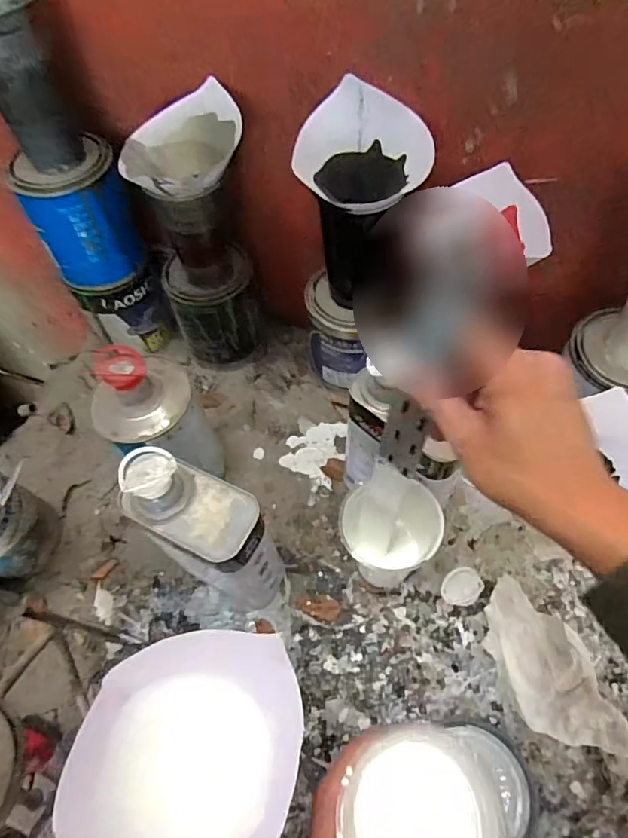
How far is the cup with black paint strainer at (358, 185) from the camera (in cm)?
51.0
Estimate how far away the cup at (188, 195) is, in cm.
53.3
